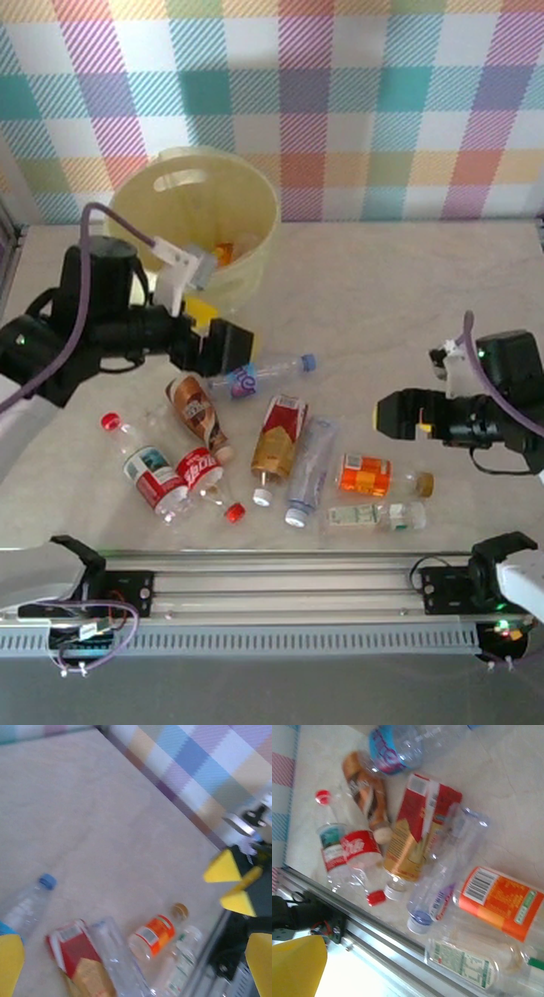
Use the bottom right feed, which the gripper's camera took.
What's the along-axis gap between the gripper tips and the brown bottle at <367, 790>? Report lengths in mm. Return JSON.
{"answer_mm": 314}

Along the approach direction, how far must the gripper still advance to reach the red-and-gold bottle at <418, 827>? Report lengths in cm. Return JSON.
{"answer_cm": 20.1}

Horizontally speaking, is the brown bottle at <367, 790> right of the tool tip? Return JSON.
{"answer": false}

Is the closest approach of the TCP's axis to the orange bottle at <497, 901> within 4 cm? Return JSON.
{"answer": false}

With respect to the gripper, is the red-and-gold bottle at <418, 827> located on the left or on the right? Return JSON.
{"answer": "left"}

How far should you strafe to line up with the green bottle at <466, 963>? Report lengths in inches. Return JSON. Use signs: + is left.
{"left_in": -1.4}

